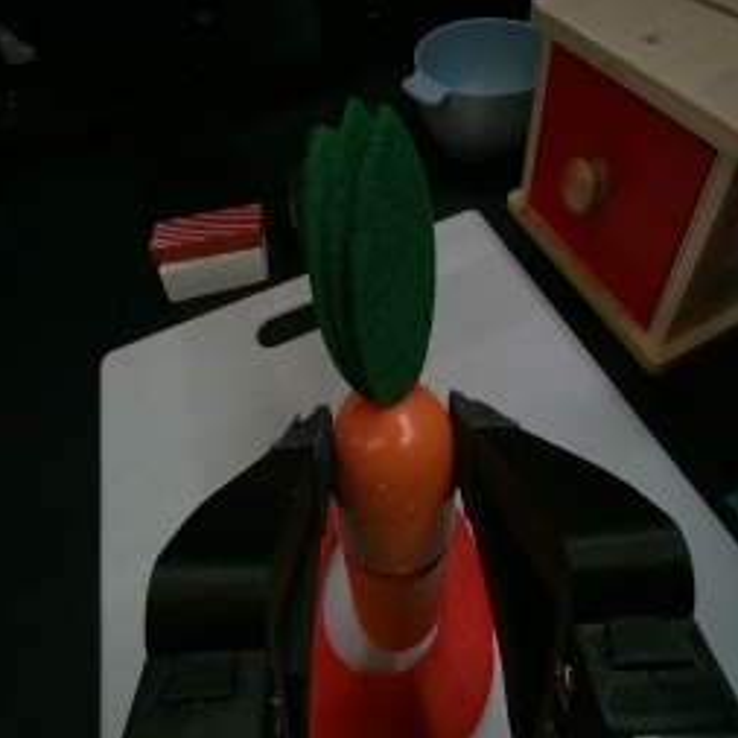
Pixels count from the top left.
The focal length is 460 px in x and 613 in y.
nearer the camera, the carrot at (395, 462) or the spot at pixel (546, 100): the carrot at (395, 462)
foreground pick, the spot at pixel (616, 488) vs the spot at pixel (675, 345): the spot at pixel (616, 488)
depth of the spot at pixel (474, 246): 0.323 meters
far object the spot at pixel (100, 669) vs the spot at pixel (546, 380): the spot at pixel (546, 380)
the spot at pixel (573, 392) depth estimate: 0.247 meters
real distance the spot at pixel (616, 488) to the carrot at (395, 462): 0.052 meters
